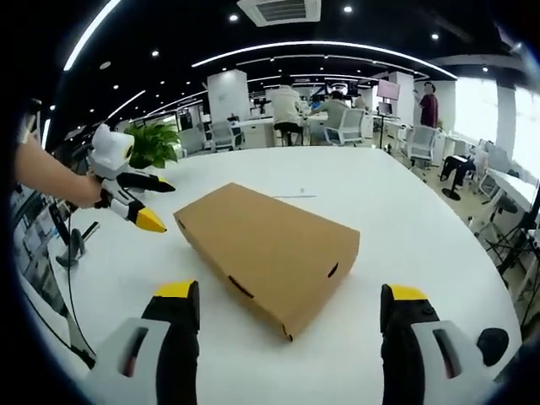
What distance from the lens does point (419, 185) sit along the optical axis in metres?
0.522

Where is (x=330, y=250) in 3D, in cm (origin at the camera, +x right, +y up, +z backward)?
(5.4, -5.2, -20.0)

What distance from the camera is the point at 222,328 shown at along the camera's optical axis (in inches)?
7.81

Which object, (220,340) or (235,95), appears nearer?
(220,340)

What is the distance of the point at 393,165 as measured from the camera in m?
0.690

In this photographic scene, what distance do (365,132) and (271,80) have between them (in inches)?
151.80

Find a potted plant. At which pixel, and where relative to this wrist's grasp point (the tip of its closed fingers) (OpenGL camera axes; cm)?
[156,143], offset (-53.8, 31.2, -43.1)

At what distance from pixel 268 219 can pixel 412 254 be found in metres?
0.287

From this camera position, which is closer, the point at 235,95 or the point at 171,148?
the point at 171,148

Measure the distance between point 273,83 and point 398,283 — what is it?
272.28 inches

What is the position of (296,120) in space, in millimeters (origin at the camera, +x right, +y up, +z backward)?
(177, 1264, -2397)

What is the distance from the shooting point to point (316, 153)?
884 millimetres

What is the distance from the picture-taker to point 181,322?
0.200 ft

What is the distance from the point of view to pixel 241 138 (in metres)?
3.276

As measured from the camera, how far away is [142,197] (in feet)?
2.029

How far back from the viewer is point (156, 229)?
204 millimetres

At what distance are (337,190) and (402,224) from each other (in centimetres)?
22.3

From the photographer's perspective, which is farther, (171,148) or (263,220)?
(171,148)
